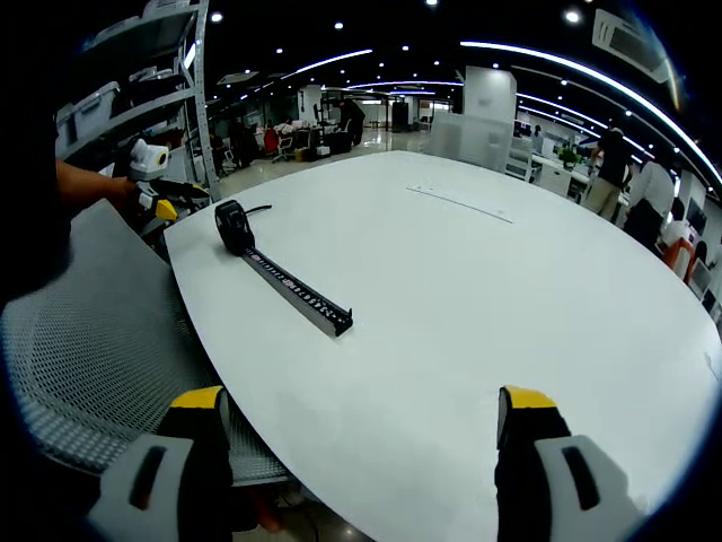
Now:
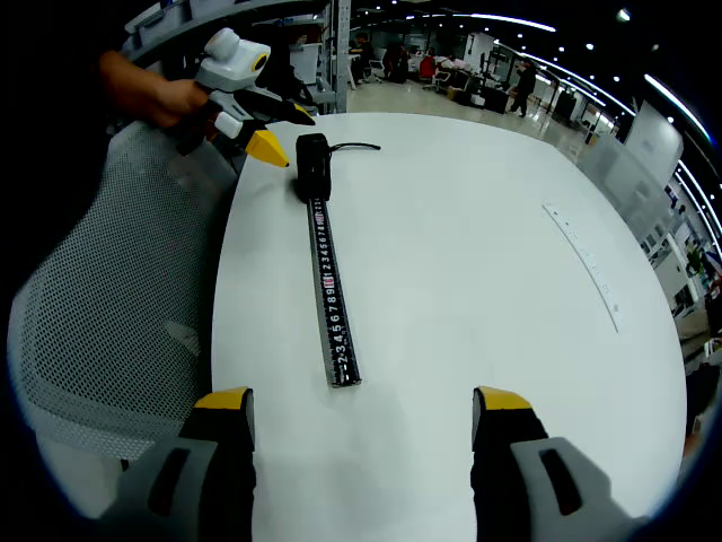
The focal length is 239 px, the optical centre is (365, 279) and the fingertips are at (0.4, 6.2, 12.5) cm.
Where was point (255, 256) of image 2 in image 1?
[218, 299]
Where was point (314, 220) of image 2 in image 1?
[253, 261]
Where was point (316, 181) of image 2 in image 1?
[242, 237]
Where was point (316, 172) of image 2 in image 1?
[241, 227]
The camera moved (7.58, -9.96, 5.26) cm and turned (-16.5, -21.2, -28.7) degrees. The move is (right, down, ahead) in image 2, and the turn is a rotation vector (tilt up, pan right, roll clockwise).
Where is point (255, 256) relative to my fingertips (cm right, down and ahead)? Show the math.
Match in image 1: (218, 299)
Lens distortion: too large to triangulate
Depth by eye: about 26.5 cm
Right of the camera: about -13.2 cm
Down from the camera: about -2.7 cm
From the fingertips = (right, down, depth) - fingertips = (-13.2, -2.7, 26.5) - (0.4, 6.2, 12.5) = (-13.6, -8.9, 14.0) cm
Between the fingers? no
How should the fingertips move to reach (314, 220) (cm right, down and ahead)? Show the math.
Match in image 1: (253, 261)
Lens distortion: too large to triangulate
Depth by eye: about 28.6 cm
Right of the camera: about -6.3 cm
Down from the camera: about -7.3 cm
From the fingertips = (right, down, depth) - fingertips = (-6.3, -7.3, 28.6) - (0.4, 6.2, 12.5) = (-6.7, -13.5, 16.1) cm
Between the fingers? no
